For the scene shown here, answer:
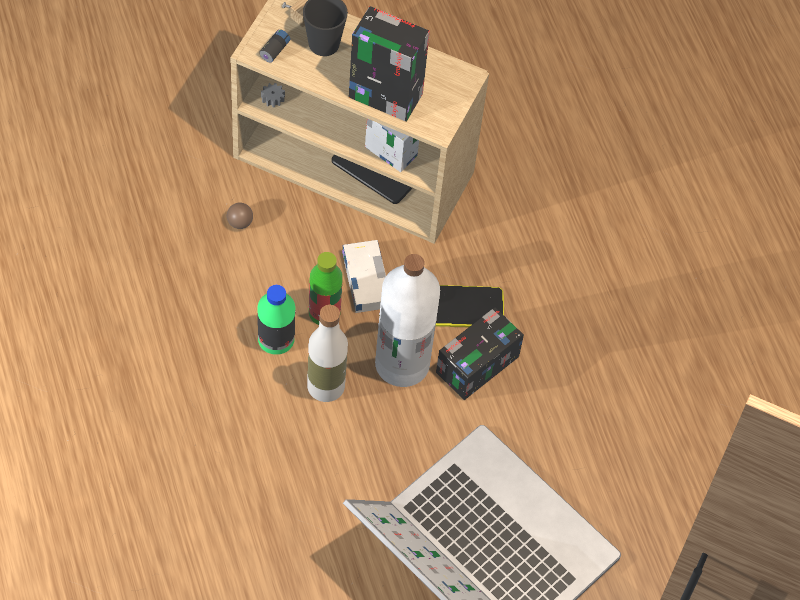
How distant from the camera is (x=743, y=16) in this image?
368.6cm

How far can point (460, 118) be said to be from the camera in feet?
10.482

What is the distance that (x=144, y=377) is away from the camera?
3.253m

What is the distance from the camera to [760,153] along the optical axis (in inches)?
139.25

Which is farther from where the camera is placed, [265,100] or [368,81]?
[265,100]

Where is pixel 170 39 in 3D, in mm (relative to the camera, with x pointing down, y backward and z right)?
(-456, -3590, -402)

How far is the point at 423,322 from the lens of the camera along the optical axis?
10.170ft

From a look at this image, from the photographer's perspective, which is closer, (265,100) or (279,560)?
(279,560)

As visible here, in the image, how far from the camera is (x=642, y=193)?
3.482 m

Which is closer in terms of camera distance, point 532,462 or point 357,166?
point 532,462

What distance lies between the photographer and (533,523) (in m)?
3.150

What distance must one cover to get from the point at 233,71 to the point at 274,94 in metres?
0.110

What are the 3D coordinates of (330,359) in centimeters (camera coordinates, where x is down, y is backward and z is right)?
(9.1, -312.8, -10.6)

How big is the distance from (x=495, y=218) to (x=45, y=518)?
901 millimetres

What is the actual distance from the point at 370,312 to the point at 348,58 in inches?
16.32

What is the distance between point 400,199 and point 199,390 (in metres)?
0.481

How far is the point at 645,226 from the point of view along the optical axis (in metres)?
3.449
